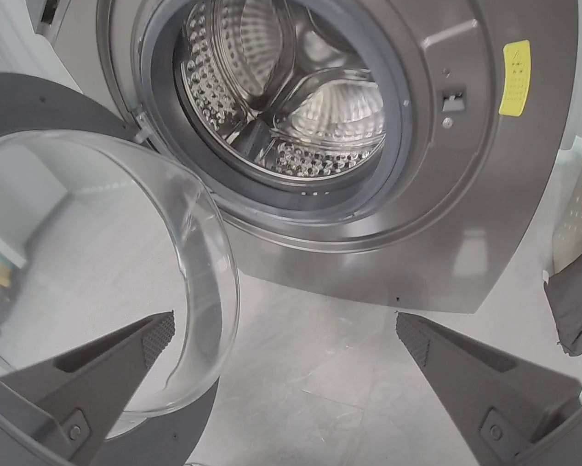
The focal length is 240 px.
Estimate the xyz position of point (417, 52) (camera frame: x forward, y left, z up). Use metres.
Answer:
(0.128, -0.092, 0.123)

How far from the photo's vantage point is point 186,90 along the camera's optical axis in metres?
0.289

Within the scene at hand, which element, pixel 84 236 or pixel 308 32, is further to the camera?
pixel 84 236

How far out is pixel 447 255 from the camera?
0.292 m

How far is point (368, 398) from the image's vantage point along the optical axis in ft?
1.406

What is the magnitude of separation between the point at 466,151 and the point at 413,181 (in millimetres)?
62

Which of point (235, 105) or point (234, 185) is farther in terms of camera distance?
point (235, 105)

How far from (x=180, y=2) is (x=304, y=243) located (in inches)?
14.24

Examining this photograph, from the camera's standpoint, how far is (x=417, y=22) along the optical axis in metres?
0.109

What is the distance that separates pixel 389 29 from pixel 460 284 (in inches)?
14.71

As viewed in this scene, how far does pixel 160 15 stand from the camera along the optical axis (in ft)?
0.488

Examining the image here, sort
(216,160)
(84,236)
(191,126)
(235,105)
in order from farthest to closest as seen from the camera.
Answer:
1. (84,236)
2. (235,105)
3. (216,160)
4. (191,126)

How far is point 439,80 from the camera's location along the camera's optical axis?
0.447 feet

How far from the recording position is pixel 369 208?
279 millimetres

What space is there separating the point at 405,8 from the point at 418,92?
0.063 meters

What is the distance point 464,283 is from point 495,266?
0.068m

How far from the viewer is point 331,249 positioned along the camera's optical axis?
38.5 cm

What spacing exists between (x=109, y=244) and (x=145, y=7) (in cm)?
150.3

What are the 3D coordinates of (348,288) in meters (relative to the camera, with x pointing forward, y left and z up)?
(0.500, -0.121, -0.117)

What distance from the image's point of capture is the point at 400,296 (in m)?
0.450

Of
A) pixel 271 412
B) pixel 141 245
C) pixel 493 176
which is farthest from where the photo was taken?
pixel 141 245

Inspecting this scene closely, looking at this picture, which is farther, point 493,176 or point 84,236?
point 84,236

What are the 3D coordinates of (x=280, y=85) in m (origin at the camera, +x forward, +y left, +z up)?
(0.474, 0.021, 0.330)
